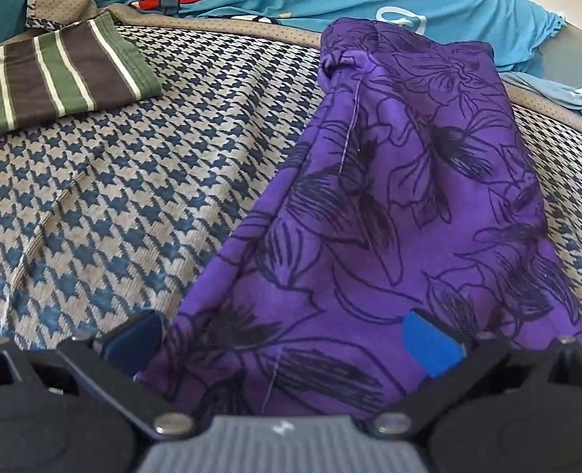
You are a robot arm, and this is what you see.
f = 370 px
### Is the purple floral garment @ (399, 192) at less than 60 cm from the camera? Answer yes or no.
Yes.

### Figure out whether the houndstooth bed cover @ (74, 211) or point (490, 150) is nearer the camera.
The houndstooth bed cover @ (74, 211).

### Estimate the depth separation of point (424, 118) relative to point (326, 363). A rough figure will do.
~12 cm.

### Find the depth of point (76, 247). A rough figure will do.
~19 cm.

